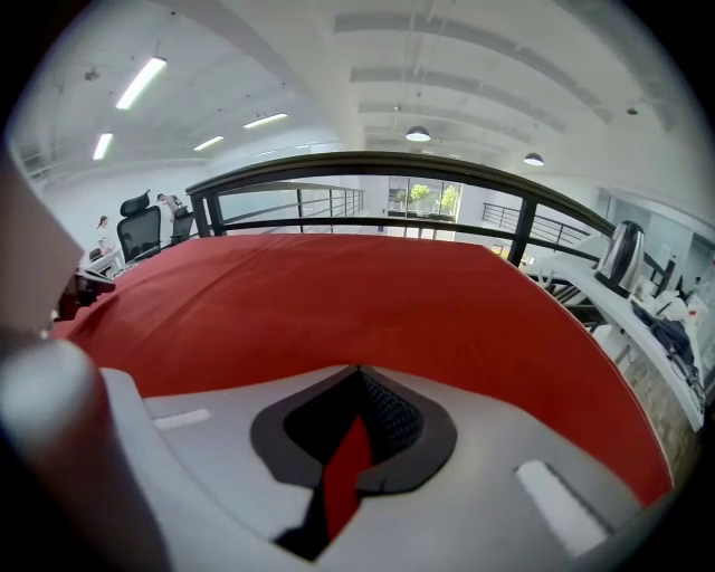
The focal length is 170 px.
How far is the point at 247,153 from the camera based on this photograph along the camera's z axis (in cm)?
418.2

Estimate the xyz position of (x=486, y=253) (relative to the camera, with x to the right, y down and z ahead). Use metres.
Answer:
(0.367, -0.090, 0.417)

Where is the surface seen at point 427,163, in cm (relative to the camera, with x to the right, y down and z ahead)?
(22.2, -39.2, 46.1)

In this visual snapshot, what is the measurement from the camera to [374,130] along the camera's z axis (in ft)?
14.901

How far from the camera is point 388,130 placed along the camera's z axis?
174.62 inches

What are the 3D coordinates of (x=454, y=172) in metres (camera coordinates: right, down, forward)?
(0.318, -0.374, 0.462)

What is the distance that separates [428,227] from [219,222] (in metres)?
0.961

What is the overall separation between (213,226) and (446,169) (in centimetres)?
104.9

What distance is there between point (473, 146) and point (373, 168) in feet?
23.478

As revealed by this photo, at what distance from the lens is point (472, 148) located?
4.383m

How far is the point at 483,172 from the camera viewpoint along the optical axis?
441 millimetres

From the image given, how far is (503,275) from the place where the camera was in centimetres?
29.1

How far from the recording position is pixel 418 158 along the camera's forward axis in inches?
18.05

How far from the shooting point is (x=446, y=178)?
0.481 metres

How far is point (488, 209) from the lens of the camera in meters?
5.809
